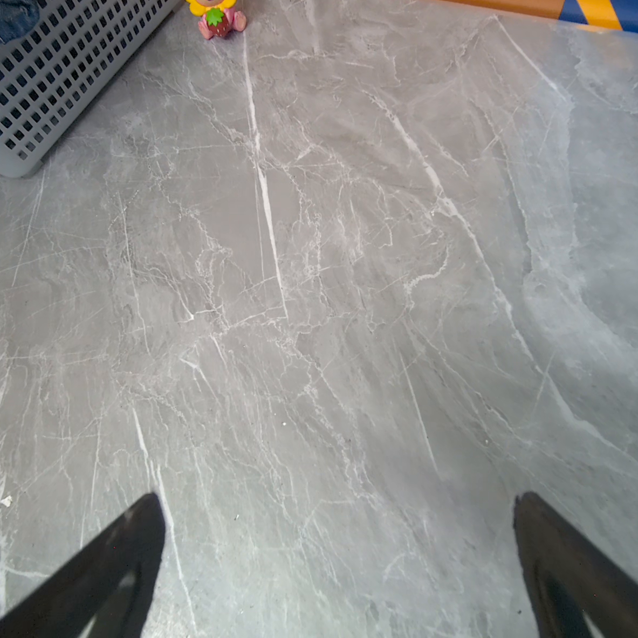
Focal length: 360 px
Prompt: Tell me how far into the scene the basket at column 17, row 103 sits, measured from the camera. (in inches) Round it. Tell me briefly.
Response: It's 12 inches away.

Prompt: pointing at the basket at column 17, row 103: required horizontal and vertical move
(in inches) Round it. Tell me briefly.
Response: Adjust 10 inches to the left and 4 inches up.

